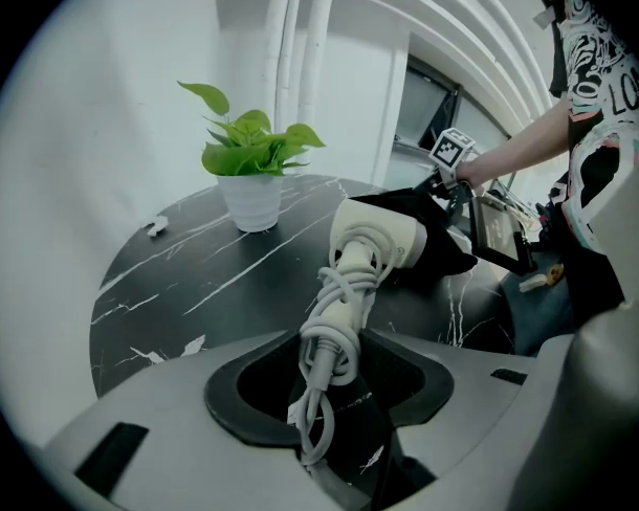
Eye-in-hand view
1. I need the actual distance from the surface at x=216, y=256 to the surface at x=318, y=247, not the on-screen one. Round it. Tell me briefly.
Just about 15 centimeters.
2. Distance of the surface at x=440, y=350 from the lens? Round it. Answer in a sentence.
The camera is 6 centimeters from the surface at x=440, y=350.
3. Distance from the surface at x=440, y=350 to the surface at x=278, y=257? Round it. Tell me briefly.
Looks like 20 centimeters.
4. distance from camera to the surface at x=415, y=161? Round it. Tell me briefly.
Looks like 136 centimeters.
5. Work out whether the surface at x=216, y=256 or the surface at x=325, y=131 is the more distant one. Tell me briefly.
The surface at x=325, y=131, by depth.
